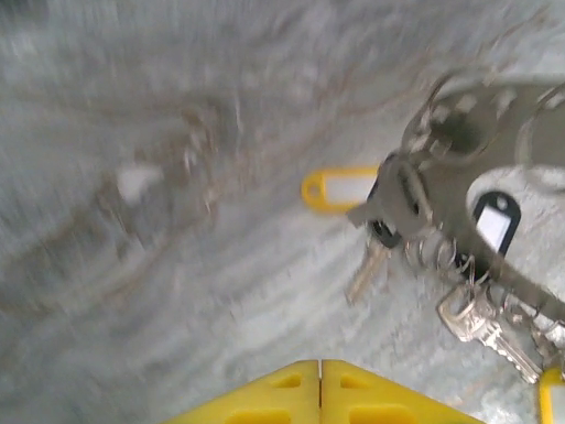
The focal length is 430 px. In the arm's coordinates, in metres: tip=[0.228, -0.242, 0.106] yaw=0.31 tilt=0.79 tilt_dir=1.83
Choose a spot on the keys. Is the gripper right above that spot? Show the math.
Keys: at (495, 335)
Where the gripper would land: (306, 381)
Gap right in the picture ≈ 0.083 m
Gap up in the picture ≈ 0.020 m
Picture right, in the arm's axes = (cos(yaw), sin(yaw)) = (cos(0.31), sin(0.31)) = (0.952, 0.305)
Picture up, in the arm's axes = (-sin(yaw), cos(yaw)) = (-0.305, 0.952)
Move = gap right × picture right + gap up × picture up = 0.083 × (0.952, 0.305) + 0.020 × (-0.305, 0.952) = (0.073, 0.044) m
New position = tip + move = (0.228, -0.242) + (0.073, 0.044) = (0.301, -0.198) m
Length of the move = √(0.073² + 0.044²) = 0.085 m
Lined up (within 0.02 m)? 0.085 ≥ 0.02, so no
